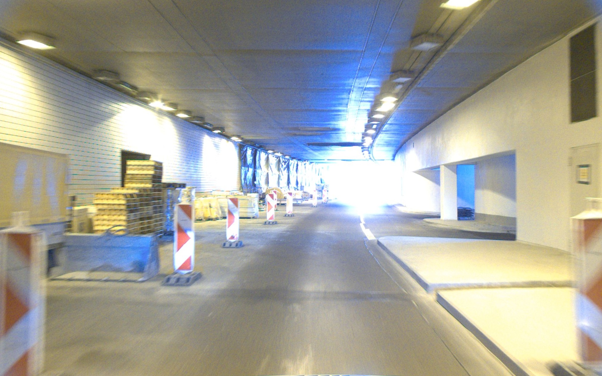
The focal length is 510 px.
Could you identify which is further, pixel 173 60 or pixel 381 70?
pixel 381 70

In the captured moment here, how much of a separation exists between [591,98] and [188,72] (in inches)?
382

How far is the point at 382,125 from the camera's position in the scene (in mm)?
24897

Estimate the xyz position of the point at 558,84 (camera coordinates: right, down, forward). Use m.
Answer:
(5.49, -2.10, 10.85)

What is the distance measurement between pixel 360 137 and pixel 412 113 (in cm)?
1119

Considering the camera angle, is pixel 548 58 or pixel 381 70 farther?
pixel 381 70

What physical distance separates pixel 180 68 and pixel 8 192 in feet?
28.0

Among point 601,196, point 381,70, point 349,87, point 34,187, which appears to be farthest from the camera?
point 349,87

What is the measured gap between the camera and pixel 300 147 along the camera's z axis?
135 feet

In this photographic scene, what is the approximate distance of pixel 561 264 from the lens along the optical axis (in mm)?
8910

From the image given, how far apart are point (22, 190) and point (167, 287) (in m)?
2.55

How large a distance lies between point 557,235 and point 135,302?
8.79 m

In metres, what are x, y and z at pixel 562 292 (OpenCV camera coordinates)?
(3.44, 1.30, 6.69)

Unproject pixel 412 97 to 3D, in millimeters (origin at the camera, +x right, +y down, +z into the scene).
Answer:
(3825, -2973, 17504)

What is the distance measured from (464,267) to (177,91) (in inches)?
452

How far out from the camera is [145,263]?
8690 mm

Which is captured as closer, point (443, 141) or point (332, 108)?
point (332, 108)

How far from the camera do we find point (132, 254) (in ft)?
28.5

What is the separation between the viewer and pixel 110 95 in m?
16.2

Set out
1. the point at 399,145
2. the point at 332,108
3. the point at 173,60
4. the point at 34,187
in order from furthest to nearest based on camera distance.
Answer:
the point at 399,145, the point at 332,108, the point at 173,60, the point at 34,187

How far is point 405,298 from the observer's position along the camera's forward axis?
707 cm

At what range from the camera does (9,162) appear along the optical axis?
561 cm

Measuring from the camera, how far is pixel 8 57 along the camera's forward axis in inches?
431
